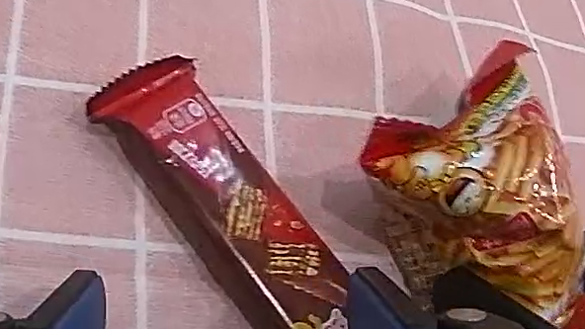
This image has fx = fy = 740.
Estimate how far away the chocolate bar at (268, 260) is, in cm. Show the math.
Actual size ≈ 2.8 cm
Opposite edges: (227, 292), (312, 227)
Size in pixels = √((312 − 227)² + (292 − 227)²) = 107 px
Depth = focal length × actual size / size in pixels = 740 × 2.8 / 107 = 19.4 cm
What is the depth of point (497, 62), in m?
0.213
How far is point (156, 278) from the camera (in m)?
0.185
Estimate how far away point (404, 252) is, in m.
0.198
